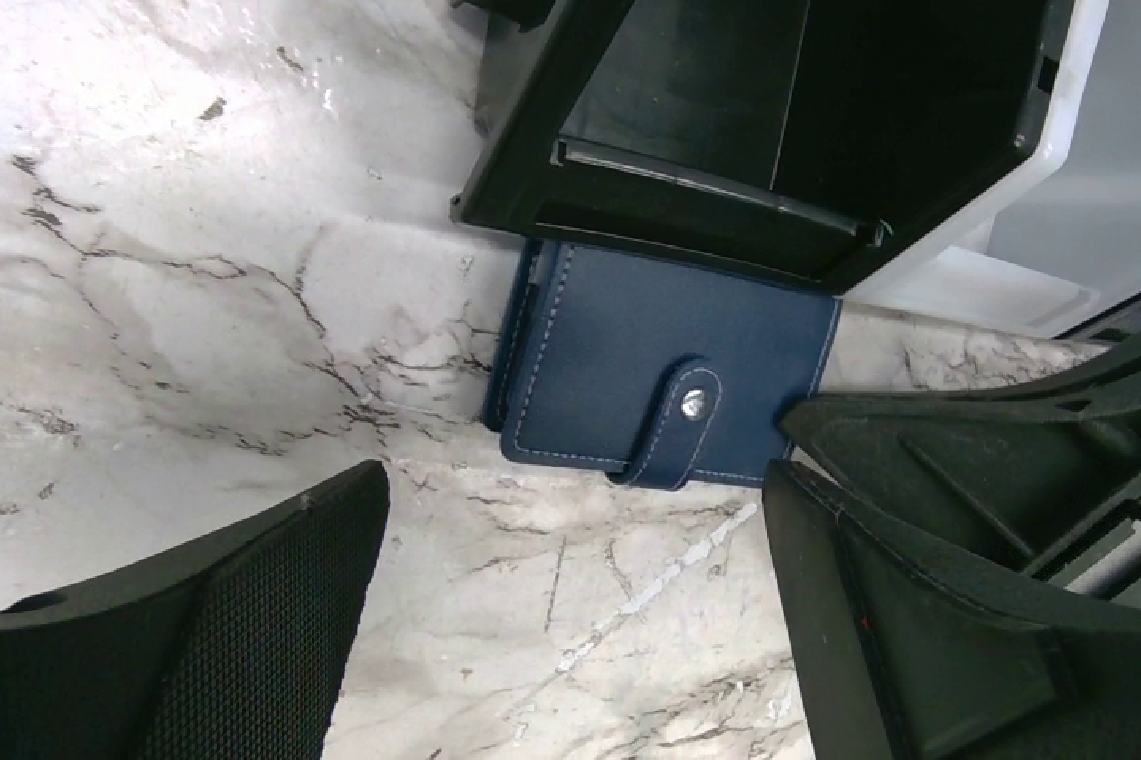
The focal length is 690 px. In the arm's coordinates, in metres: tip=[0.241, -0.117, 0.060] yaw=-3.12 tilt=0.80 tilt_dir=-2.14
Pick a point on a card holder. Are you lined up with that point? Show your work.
Card holder: at (660, 355)
Spot straight below the gripper: (511, 431)
Gap right in the image ≈ 0.042 m
Gap up in the image ≈ 0.017 m
Image right, in the arm's axes = (cos(yaw), sin(yaw)) = (cos(-3.12), sin(-3.12)) = (-1.000, -0.022)
Image up, in the arm's axes = (-sin(yaw), cos(yaw)) = (0.022, -1.000)
Move = gap right · image right + gap up · image up = 0.042 · (-1.000, -0.022) + 0.017 · (0.022, -1.000) = (-0.042, -0.018) m
Goal = tip + move = (0.241, -0.117) + (-0.042, -0.018) = (0.199, -0.135) m
Length of the move = √((-0.042)² + (-0.018)²) = 0.046 m
Lined up (within 0.02 m)? 0.046 ≥ 0.02, so no
